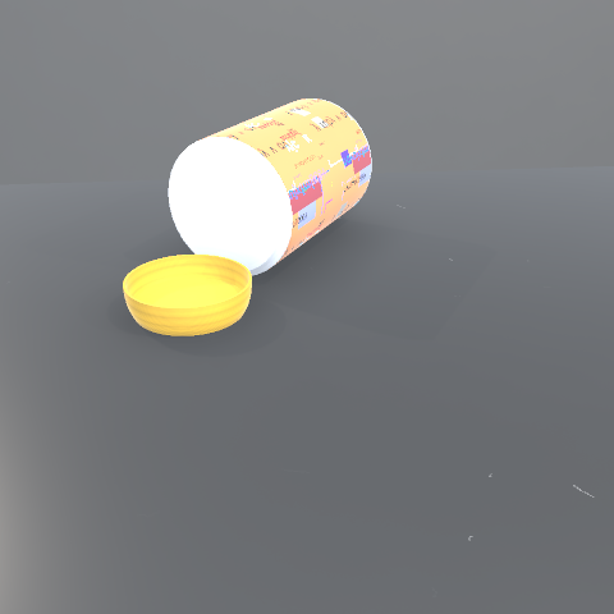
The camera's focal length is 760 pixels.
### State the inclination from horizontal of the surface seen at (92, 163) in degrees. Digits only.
90

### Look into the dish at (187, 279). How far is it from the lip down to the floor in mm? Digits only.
12

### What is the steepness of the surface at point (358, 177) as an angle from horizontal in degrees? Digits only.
88

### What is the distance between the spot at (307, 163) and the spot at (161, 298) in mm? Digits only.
101

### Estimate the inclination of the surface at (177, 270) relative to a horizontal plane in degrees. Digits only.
80

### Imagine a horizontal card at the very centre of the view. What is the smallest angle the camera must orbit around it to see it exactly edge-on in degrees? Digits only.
27

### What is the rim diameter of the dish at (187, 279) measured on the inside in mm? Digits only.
59

